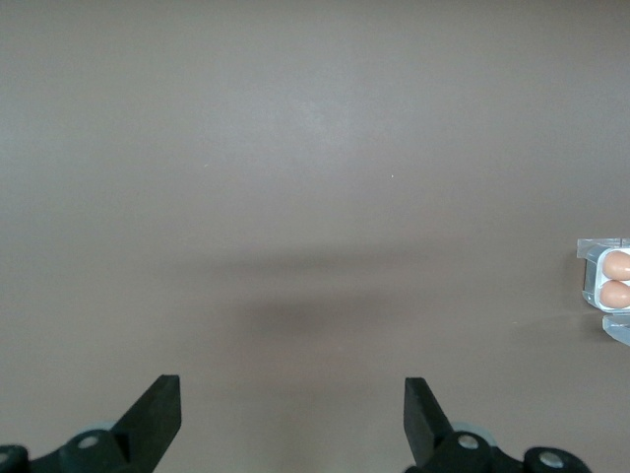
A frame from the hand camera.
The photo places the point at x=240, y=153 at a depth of 55.6 cm.
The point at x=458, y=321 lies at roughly 60.3 cm from the camera.
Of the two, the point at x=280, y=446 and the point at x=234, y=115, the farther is the point at x=280, y=446.
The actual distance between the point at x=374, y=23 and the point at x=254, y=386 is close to 57.7 cm.
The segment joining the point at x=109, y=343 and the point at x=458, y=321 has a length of 55.4 cm.
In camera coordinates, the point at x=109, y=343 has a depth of 60.1 cm.
